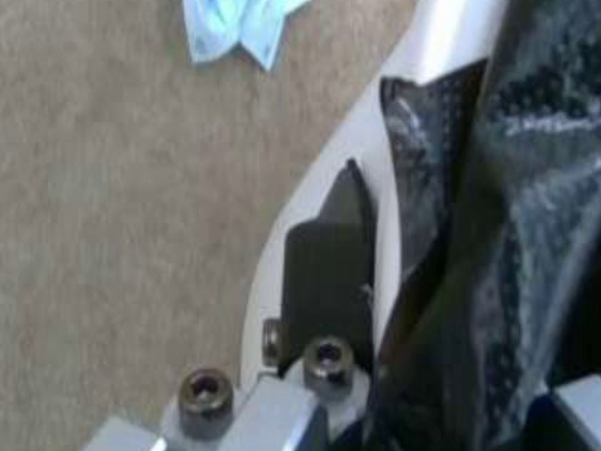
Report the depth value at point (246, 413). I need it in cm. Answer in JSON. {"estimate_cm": 8.6}
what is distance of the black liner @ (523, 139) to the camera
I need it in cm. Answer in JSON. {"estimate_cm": 8.5}
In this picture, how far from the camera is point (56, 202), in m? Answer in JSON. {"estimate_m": 0.363}
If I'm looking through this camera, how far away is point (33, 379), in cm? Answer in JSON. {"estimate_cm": 34.4}
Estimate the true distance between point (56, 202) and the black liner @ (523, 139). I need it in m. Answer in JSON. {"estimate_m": 0.327}
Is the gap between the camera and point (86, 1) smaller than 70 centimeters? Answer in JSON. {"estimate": true}
